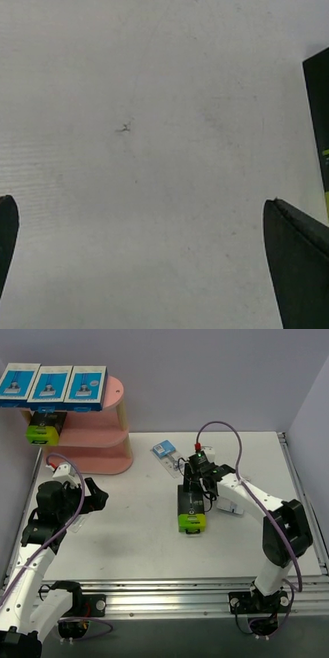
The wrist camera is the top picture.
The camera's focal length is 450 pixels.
Q: Give the depth of the spot at <234, 111> relative to the camera. Answer in cm.
A: 42.3 centimetres
Q: Depth of the spot at <292, 274> from the viewer? Answer in cm.
A: 11.9 centimetres
Q: What's the spatial distance between the spot at <132, 129> and the spot at <11, 86>? Answer in cm.
A: 10.2 centimetres
Q: what's the real distance the spot at <199, 1> to the spot at <292, 274>
Answer in cm.
A: 36.1 centimetres
Q: How far back from the lens is the spot at <199, 1>? Answer in cm.
A: 42.9 centimetres
Q: Please estimate how far the spot at <280, 239> lies from the spot at <234, 111>. Answer in cm.
A: 30.1 centimetres
Q: Is the camera more than 60 centimetres away from the spot at <225, 307>?
A: No
